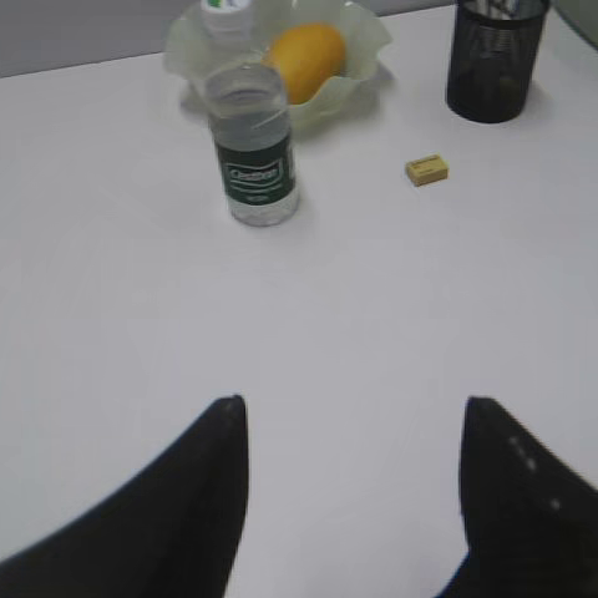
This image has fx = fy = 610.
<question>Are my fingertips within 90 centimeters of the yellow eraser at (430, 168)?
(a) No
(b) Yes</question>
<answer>b</answer>
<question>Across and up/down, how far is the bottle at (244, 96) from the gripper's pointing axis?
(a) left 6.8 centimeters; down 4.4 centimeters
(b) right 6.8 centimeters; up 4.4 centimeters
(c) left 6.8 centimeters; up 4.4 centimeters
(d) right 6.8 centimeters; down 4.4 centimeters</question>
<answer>c</answer>
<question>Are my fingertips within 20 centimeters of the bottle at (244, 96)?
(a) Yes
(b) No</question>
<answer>b</answer>
